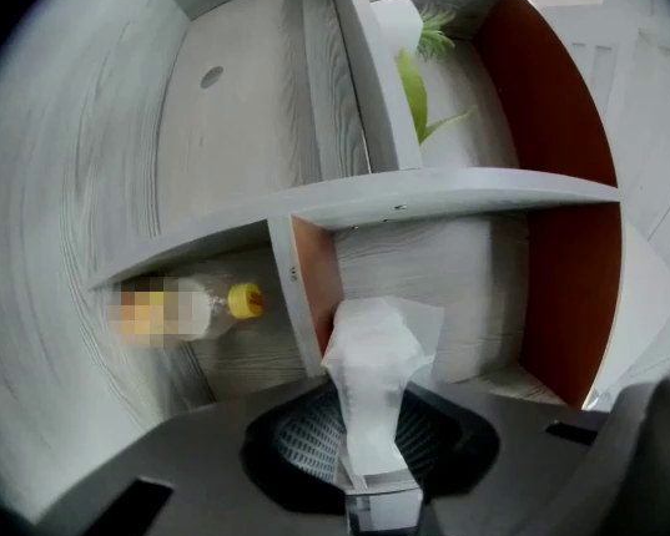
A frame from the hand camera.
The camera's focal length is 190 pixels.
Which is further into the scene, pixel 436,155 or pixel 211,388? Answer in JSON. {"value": "pixel 211,388"}
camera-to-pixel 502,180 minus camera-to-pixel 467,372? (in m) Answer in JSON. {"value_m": -0.144}
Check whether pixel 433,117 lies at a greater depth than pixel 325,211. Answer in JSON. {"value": true}
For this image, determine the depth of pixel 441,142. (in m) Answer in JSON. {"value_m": 0.190}
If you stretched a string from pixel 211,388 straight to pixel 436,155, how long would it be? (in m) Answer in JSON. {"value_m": 0.503}
